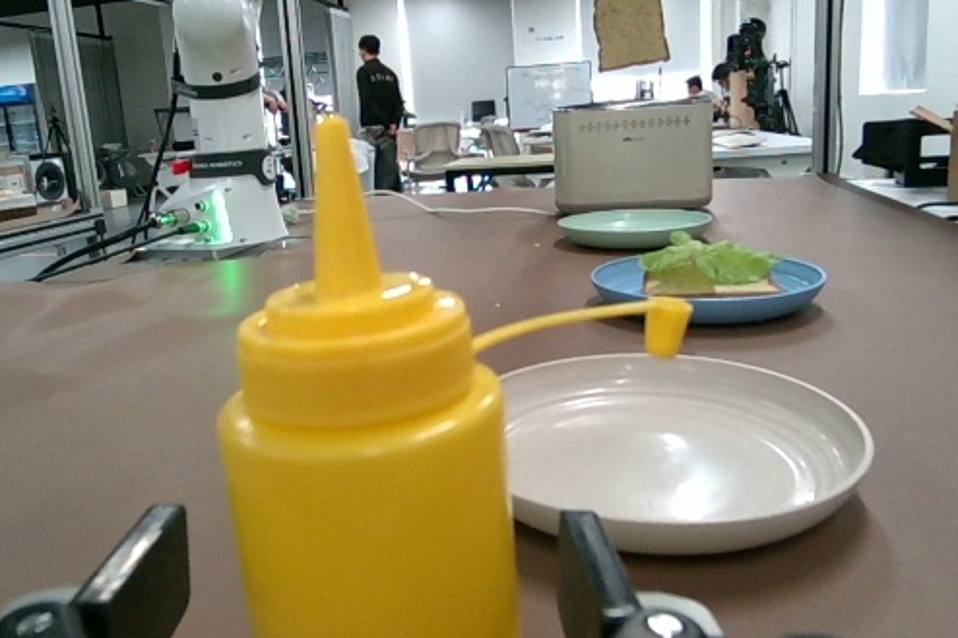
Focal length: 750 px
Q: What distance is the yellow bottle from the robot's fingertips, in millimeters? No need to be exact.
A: 68 mm
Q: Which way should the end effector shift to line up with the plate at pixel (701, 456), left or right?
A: Right
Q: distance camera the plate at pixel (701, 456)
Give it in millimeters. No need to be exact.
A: 369 mm
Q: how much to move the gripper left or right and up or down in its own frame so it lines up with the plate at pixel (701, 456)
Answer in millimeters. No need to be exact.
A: Right 148 mm; down 60 mm
